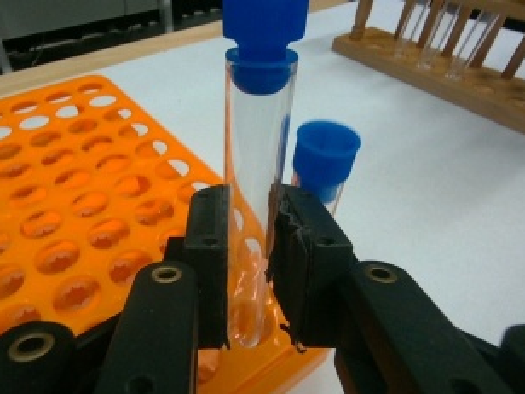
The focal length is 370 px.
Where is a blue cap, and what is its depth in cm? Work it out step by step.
Location: (328, 140)
Edge pixels: (295, 148), (351, 170)
Size in the image = √((351 − 295)² + (170 − 148)²) = 60 px
Real size ≈ 1.5 cm
Depth = focal length × real size / size in the image = 370 × 1.5 / 60 = 9.2 cm
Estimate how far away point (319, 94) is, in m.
0.35
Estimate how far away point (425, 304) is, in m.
0.06
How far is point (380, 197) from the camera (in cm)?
25.0
